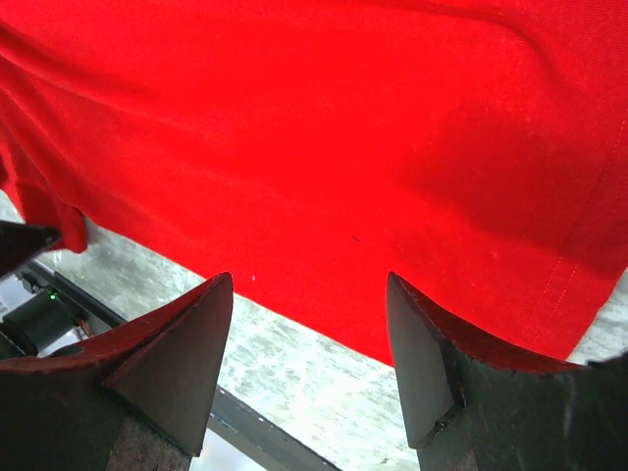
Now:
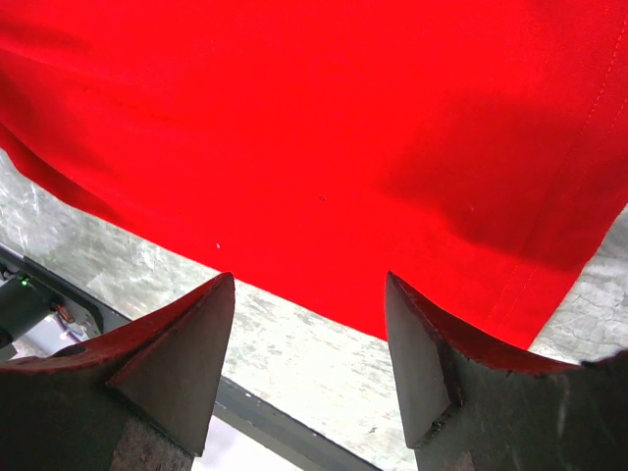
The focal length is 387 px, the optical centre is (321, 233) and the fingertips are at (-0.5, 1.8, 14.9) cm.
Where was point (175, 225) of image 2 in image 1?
[210, 251]
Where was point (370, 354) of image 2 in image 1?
[387, 384]
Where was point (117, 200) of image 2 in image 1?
[157, 226]
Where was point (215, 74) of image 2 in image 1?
[268, 124]
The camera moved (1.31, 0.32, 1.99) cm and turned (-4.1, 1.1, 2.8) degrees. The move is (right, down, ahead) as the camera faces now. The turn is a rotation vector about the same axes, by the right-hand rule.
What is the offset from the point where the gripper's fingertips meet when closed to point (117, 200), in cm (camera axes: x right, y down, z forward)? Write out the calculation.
Match in image 1: (157, 226)
Lens distortion: small
Without the rotation = (157, 226) rotated by (4.1, -1.1, -2.8) degrees = (147, 206)
Disparity in x = 147 - 117 = 30 px
Pixels from centre = 147 - 321 = -174 px
Depth = (focal length · move right - pixels from centre · move ahead) / disparity = (387 · 1.31 - (-174) · 1.99) / 30 = (506.97 - (-346.26)) / 30 = 853.23 / 30 = 28.4 cm
Right of the camera ≈ -15.1 cm
Down from the camera ≈ -2.5 cm
Offset = (right, down, depth) - fingertips = (-15.1, -2.5, 28.4) - (-0.5, 1.8, 14.9) = (-14.6, -4.3, 13.5) cm
Is that point where the fingertips would close? no
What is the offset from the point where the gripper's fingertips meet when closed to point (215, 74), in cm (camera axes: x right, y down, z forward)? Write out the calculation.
Match in image 1: (268, 124)
Lens distortion: small
Without the rotation = (268, 124) rotated by (4.1, -1.1, -2.8) degrees = (253, 96)
Disparity in x = 253 - 215 = 38 px
Pixels from centre = 253 - 321 = -68 px
Depth = (focal length · move right - pixels from centre · move ahead) / disparity = (387 · 1.31 - (-68) · 1.99) / 38 = (506.97 - (-135.32)) / 38 = 642.29 / 38 = 16.9 cm
Right of the camera = (x - centre x) · depth / focal length = (215 - 321) · 16.9 / 387 = -4.6 cm
Down from the camera = (y - centre y) · depth / focal length = (74 - 233) · 16.9 / 387 = -6.9 cm
Offset = (right, down, depth) - fingertips = (-4.6, -6.9, 16.9) - (-0.5, 1.8, 14.9) = (-4.1, -8.7, 2.0) cm
Is that point where the fingertips would close? no
